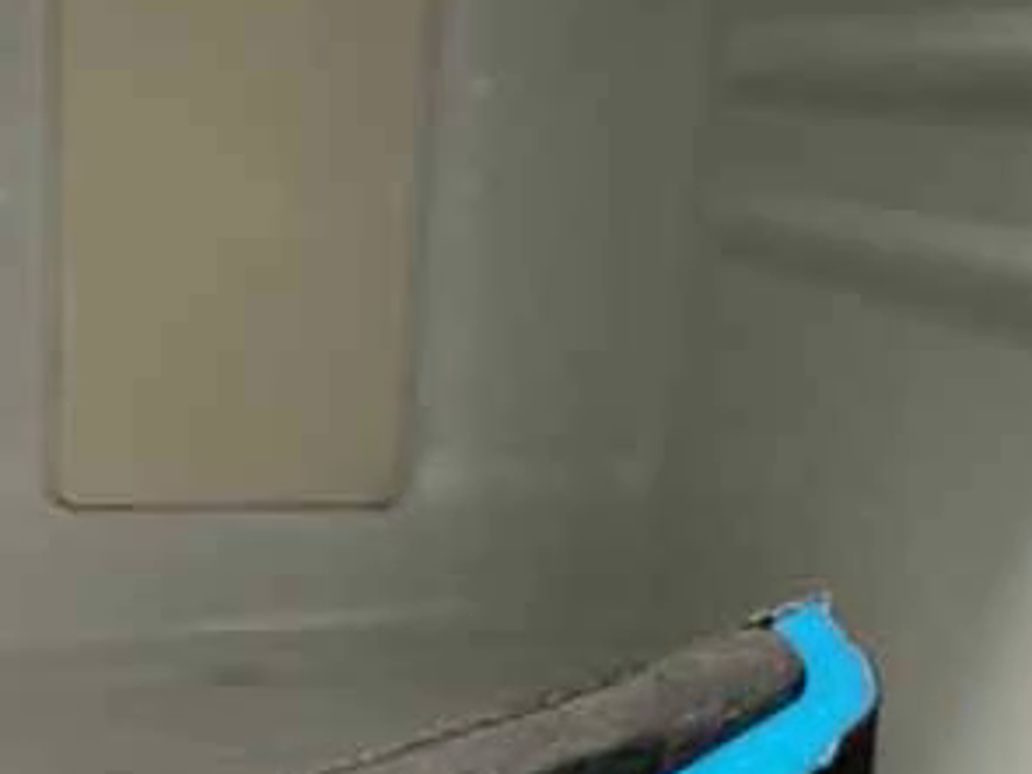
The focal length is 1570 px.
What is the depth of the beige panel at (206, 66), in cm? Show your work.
True span ≈ 10.7 cm
Edges: (58, 65), (432, 70)
Span in pixels = √((432 - 58)² + (70 - 65)²) = 374 px
Distance = focal length × true span / span in pixels = 1570 × 10.7 / 374 = 44.9 cm
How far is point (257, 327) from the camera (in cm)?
48.0
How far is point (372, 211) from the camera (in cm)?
48.4
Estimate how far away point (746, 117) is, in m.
0.477
